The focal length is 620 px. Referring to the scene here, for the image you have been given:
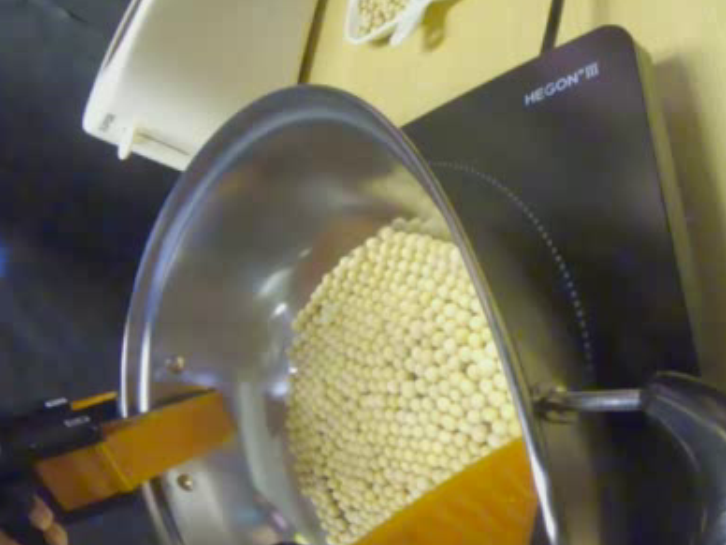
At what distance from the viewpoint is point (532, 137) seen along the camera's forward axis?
201 millimetres

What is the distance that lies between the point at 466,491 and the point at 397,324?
0.398 ft

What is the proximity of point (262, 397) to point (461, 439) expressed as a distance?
140mm

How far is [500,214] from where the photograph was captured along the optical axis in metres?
0.20

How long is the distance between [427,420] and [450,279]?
5.9 centimetres

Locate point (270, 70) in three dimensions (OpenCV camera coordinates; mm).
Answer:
(-86, -170, 459)

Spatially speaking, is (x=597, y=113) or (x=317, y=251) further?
(x=317, y=251)

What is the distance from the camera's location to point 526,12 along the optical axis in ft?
0.94

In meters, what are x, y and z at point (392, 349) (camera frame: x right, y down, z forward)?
(0.010, 0.033, 0.237)

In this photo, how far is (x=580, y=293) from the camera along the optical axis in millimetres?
175

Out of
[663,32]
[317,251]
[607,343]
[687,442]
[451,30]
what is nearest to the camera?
[687,442]

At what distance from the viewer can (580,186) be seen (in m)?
0.18

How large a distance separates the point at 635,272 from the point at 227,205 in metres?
0.19

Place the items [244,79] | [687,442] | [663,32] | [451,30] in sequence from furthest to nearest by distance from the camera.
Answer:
[244,79], [451,30], [663,32], [687,442]

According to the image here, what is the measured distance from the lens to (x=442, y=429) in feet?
0.69

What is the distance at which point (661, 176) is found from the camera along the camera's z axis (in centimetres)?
15.9

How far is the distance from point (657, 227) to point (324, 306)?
0.530 ft

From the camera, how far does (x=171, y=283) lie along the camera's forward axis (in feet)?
0.99

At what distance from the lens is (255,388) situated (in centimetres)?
31.3

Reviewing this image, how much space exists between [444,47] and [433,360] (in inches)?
8.74

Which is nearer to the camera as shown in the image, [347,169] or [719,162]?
[719,162]

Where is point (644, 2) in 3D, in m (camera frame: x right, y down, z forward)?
(0.120, -0.141, 0.226)

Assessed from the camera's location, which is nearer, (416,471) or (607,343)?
(607,343)
